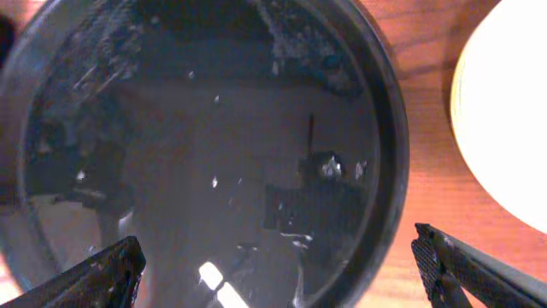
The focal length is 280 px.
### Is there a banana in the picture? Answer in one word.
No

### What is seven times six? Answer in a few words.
It is forty-two

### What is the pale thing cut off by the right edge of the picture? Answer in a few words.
A round white dish, possibly a plate

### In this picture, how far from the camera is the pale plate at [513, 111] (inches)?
7.9

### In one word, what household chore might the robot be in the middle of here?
Dishwashing

